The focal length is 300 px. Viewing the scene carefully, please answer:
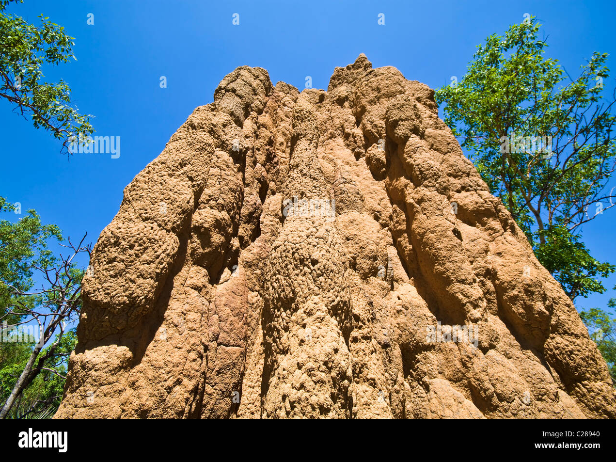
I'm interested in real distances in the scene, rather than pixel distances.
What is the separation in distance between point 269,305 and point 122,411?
1685mm

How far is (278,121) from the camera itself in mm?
6162

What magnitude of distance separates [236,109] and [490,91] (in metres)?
9.67

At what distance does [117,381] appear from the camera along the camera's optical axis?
9.36 ft

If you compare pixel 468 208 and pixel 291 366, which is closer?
pixel 291 366

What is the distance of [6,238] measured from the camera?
11360 millimetres

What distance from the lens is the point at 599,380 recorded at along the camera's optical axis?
3.95m

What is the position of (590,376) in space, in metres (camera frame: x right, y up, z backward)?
(3.75, -1.94, -3.95)

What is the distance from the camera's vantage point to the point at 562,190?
36.3 ft

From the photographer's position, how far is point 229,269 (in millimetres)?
4172

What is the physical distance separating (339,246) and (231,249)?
5.15 ft

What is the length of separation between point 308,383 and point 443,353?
6.45 ft

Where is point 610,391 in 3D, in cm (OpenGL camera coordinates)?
(397, -210, -389)

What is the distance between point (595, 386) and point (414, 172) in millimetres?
3756

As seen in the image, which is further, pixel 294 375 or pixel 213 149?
pixel 213 149

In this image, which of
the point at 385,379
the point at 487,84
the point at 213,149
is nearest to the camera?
the point at 385,379

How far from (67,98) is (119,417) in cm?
739

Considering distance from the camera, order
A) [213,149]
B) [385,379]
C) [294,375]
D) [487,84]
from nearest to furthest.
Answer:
[294,375], [385,379], [213,149], [487,84]

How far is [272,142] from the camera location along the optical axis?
5.80 meters

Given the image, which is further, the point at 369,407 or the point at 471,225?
the point at 471,225

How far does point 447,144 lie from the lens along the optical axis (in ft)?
18.2

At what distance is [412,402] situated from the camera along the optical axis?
3.57m
